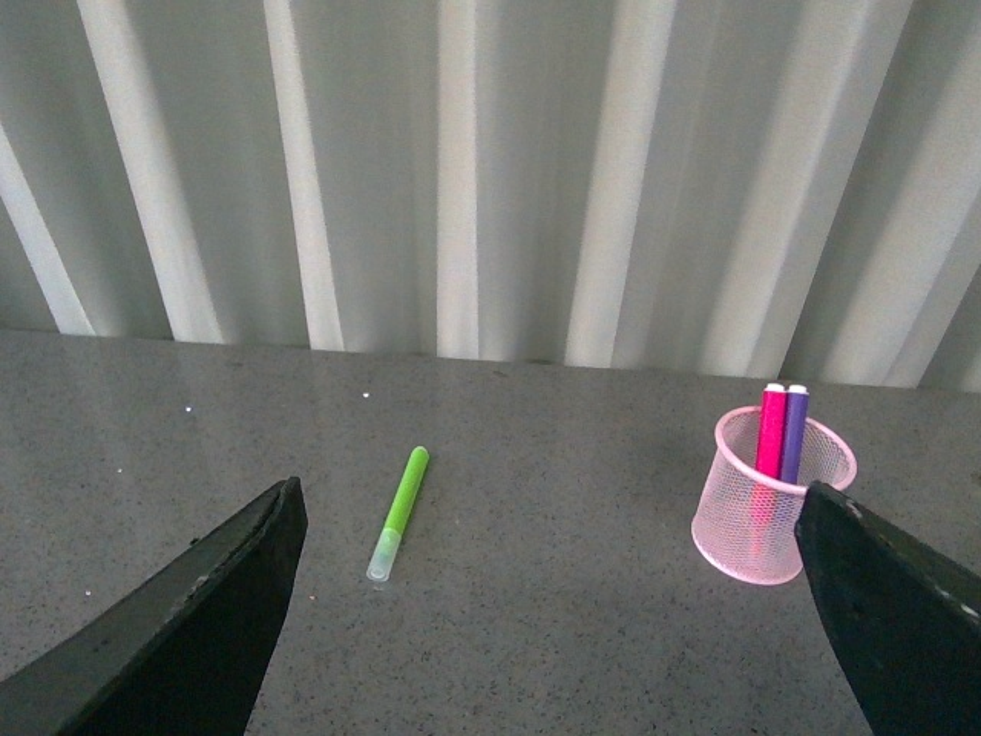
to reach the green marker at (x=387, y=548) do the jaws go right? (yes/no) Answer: No.
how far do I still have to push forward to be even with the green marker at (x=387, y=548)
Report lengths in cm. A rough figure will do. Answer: The green marker at (x=387, y=548): 24 centimetres.
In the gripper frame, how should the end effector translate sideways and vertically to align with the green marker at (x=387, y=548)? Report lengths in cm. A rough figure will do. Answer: You'd move 8 centimetres left and 26 centimetres down.
